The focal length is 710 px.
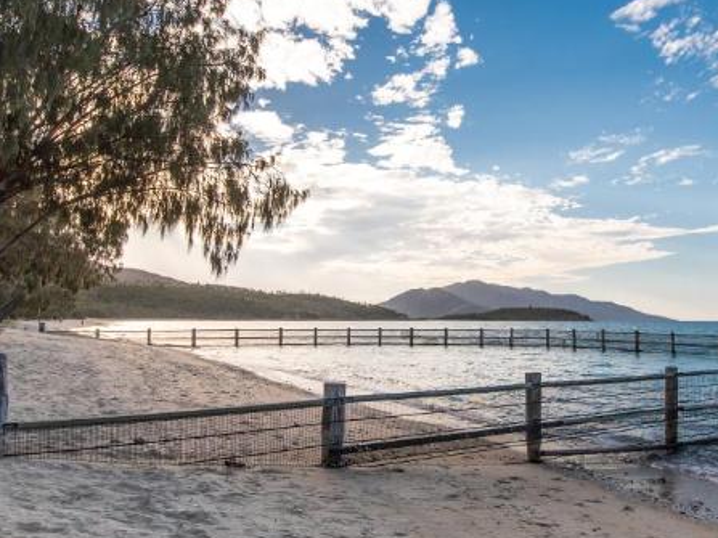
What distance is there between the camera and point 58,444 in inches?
396

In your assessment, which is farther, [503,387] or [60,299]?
[60,299]

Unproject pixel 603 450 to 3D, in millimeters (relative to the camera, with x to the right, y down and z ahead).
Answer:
(4028, 2980, 11095)

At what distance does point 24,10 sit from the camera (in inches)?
336

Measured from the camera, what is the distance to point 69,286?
37.2m

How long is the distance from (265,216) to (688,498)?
1004 centimetres

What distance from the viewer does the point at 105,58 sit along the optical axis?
13456mm

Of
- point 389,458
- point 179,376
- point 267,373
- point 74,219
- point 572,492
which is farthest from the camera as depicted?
point 267,373

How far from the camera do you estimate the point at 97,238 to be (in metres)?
18.1

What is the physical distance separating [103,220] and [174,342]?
33.6 metres

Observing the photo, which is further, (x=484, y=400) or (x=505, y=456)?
(x=484, y=400)

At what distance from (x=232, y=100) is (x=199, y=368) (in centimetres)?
1281

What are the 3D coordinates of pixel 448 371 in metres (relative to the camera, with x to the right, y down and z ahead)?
(4.06, 4.38, 30.17)

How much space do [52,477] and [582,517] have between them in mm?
5544

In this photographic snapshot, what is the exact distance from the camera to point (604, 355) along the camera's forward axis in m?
41.7

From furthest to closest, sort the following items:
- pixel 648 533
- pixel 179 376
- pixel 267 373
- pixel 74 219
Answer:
pixel 267 373
pixel 179 376
pixel 74 219
pixel 648 533

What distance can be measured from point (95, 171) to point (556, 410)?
11607 millimetres

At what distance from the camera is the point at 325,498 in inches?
310

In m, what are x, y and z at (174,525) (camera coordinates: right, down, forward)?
(-1.45, 2.16, 6.50)

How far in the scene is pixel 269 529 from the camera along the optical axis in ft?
21.5

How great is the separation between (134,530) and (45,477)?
2213 millimetres

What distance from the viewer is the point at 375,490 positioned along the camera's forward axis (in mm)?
8453

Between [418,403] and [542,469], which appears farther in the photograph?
[418,403]
